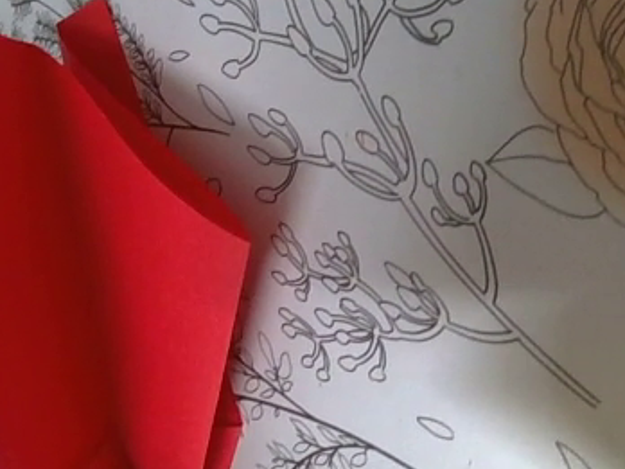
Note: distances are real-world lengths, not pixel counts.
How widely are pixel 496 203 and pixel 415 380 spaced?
0.035 metres

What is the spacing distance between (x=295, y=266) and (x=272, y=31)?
41 millimetres

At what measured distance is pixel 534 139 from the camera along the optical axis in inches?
3.49

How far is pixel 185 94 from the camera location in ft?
0.448

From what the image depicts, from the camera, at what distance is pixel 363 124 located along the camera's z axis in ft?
0.352

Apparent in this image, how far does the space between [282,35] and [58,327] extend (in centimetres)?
9.4

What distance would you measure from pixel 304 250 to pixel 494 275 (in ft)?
0.124

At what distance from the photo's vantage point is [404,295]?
11.1 cm

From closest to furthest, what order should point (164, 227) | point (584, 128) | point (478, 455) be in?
point (584, 128) → point (478, 455) → point (164, 227)

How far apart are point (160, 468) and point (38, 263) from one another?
5.7 cm

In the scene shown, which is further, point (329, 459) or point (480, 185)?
point (329, 459)

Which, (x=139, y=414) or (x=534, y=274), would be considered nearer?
(x=534, y=274)

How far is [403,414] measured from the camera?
4.66 inches

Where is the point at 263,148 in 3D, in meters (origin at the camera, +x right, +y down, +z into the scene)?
(-0.009, -0.015, 0.125)

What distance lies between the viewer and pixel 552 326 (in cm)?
9.4

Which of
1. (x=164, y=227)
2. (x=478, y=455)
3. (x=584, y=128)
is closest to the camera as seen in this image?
(x=584, y=128)

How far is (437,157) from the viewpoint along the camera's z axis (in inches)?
3.92

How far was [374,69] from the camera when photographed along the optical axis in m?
0.103

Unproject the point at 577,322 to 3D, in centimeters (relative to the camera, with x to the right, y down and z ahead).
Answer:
(3.4, 1.1, 9.1)

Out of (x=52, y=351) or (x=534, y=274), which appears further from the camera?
(x=52, y=351)

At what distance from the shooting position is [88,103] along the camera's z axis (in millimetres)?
141

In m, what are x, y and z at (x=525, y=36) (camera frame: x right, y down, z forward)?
(0.026, -0.024, 0.086)

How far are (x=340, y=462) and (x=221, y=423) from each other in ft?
0.113
